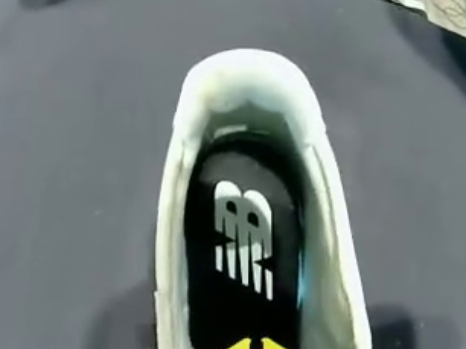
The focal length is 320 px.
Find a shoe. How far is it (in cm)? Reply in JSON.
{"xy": [255, 249], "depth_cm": 16.2}
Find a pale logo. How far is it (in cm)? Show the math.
Pixel: (241, 214)
Opposite edges: (226, 240), (271, 240)
Size in pixels = 271 - 226 = 45 px
Real size ≈ 2.3 cm
Distance from the camera = focal length · real size / size in pixels = 320 · 2.3 / 45 = 16.4 cm
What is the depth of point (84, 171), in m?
0.20
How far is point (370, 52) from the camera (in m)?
0.23
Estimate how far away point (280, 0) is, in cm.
23.5
